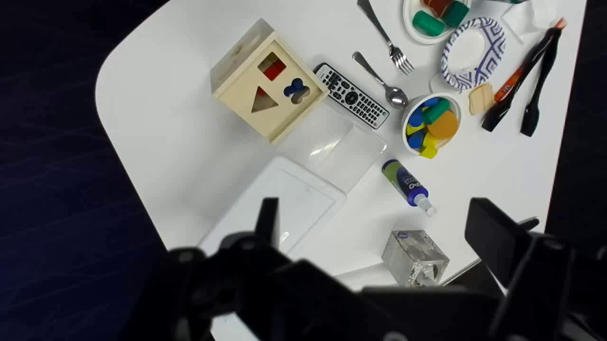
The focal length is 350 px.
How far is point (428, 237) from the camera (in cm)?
100.2
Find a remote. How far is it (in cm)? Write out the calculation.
Pixel: (346, 94)
Endpoints: (342, 105), (356, 86)
Size in pixels = sqrt((356 - 342)^2 + (105 - 86)^2) = 24 px
True size: about 4.9 cm
Depth = focal length * true size / size in pixels = 350 * 4.9 / 24 = 71.5 cm
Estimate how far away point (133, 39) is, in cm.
60.5
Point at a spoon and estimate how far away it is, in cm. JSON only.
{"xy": [397, 98], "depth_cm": 77.2}
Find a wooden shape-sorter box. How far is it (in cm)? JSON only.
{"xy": [264, 84], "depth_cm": 56.7}
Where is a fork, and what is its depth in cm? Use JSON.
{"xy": [401, 62], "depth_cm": 73.6}
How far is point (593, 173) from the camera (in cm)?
222.2
